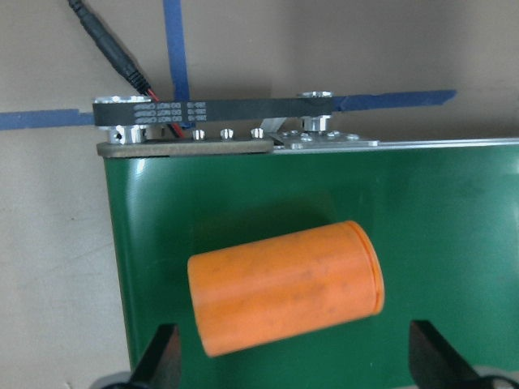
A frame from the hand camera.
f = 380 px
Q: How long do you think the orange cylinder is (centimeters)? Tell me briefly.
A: Roughly 8.3 centimeters.
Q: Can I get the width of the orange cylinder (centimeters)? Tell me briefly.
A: Something like 4.4 centimeters.
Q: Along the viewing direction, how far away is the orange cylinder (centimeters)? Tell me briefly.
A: The camera is 16.0 centimeters from the orange cylinder.
